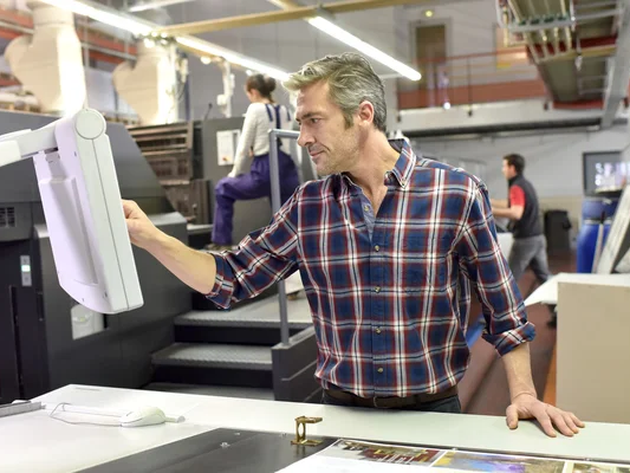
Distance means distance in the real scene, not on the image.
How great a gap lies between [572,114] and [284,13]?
8486 mm

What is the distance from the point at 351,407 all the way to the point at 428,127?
13.3m

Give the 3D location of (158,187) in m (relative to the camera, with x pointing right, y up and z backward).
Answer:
(-1.01, 0.32, -4.41)

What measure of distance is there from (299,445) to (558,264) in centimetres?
1041

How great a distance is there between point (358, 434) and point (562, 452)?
0.38 m

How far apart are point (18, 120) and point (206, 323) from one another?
5.51ft

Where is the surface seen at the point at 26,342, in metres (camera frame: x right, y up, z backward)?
(-1.38, -0.51, -3.26)

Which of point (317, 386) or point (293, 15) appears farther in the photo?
point (293, 15)

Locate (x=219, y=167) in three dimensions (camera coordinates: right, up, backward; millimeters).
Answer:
(-821, 593, -5852)

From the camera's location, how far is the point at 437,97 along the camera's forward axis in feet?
48.9

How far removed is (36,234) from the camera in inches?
126

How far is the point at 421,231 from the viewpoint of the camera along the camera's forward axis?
1542 mm

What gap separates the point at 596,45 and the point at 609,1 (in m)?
1.97

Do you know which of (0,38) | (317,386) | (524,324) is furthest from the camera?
(0,38)

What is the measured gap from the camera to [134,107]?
8670 millimetres

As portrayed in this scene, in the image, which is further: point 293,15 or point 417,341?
point 293,15

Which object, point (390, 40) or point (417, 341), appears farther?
point (390, 40)

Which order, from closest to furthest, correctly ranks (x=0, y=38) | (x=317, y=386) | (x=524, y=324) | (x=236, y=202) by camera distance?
(x=524, y=324) < (x=317, y=386) < (x=236, y=202) < (x=0, y=38)

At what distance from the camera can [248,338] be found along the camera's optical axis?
422cm

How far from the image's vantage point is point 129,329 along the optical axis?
12.5 feet

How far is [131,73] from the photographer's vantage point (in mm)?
8545

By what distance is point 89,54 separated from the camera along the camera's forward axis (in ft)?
36.0

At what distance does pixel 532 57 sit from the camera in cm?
873
